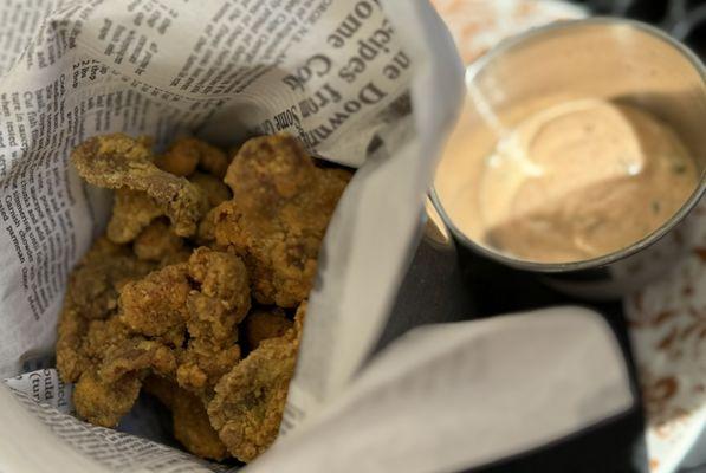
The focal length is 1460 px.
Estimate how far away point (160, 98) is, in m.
0.301
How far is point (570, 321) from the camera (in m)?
0.259
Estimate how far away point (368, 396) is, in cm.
24.8
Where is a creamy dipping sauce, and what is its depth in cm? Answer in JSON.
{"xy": [577, 182], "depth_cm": 33.4}
